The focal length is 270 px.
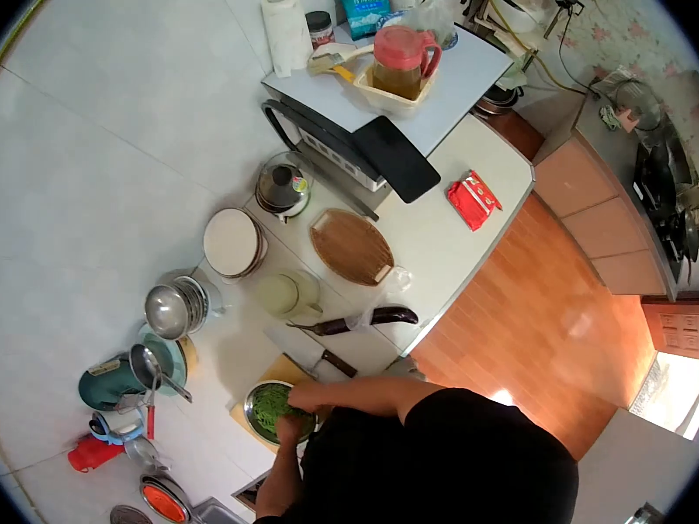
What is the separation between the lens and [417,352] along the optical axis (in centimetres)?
144.4

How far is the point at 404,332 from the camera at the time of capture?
2.465 feet

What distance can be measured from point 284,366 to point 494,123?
1794mm

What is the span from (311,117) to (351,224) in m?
0.35

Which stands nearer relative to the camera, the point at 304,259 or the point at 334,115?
the point at 334,115

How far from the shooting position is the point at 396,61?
32.1cm

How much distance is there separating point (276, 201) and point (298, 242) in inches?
6.11

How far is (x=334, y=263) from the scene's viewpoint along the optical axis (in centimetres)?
77.4

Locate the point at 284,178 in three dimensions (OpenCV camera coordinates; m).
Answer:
(-0.180, -0.232, 0.709)

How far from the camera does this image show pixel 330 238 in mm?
773

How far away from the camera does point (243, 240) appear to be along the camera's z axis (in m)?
1.12

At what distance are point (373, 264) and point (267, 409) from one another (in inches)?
22.00

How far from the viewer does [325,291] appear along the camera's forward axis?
2.479 feet

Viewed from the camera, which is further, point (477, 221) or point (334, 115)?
point (477, 221)

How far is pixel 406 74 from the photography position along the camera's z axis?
341mm

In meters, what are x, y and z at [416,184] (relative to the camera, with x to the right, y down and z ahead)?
(0.110, -0.126, 0.421)

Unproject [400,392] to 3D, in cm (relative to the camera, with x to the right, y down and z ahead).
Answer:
(8.0, 20.3, 37.9)

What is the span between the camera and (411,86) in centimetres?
36.6

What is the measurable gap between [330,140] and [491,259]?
1.32 meters

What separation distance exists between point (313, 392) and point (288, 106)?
0.64 metres
